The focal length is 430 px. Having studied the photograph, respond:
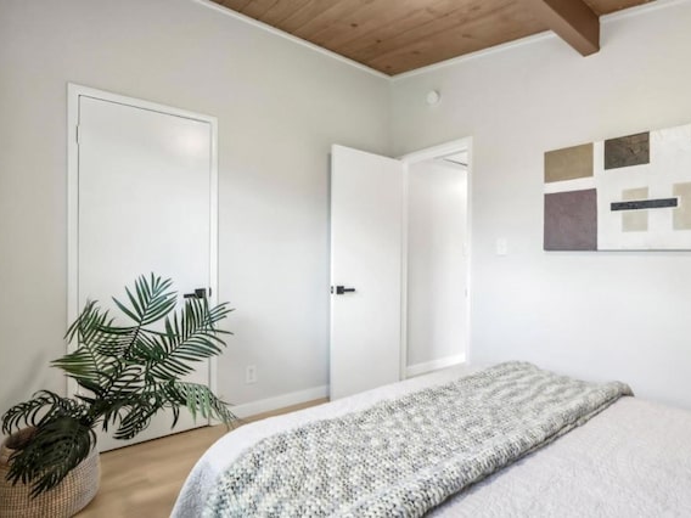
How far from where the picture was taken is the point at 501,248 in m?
2.97

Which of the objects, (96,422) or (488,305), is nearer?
(96,422)

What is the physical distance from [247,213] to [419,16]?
1.69m

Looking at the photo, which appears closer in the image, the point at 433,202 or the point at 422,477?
the point at 422,477

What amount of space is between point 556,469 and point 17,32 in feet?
9.71

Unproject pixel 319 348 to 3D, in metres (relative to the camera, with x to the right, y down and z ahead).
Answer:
(-0.20, 0.70, 3.35)

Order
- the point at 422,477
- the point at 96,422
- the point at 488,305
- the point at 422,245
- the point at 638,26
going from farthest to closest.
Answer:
the point at 422,245 → the point at 488,305 → the point at 638,26 → the point at 96,422 → the point at 422,477

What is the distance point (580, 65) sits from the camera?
8.59 ft

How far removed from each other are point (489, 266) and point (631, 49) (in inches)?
60.4

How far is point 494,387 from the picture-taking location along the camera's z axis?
1790 mm

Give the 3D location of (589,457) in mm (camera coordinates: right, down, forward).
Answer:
(719, 586, 1246)

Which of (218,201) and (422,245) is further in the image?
(422,245)

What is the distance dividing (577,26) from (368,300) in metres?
2.22

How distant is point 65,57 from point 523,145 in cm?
275

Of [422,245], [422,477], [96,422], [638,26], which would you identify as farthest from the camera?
[422,245]

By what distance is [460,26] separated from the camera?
280cm

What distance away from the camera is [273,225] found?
306 cm

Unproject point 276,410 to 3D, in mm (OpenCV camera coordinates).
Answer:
(-492, 1088, 3092)

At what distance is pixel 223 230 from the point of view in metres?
2.82

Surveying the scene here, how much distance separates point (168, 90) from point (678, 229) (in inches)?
117

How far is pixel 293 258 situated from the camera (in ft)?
10.4

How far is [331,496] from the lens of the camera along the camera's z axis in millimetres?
1008

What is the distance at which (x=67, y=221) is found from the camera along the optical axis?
2.29m
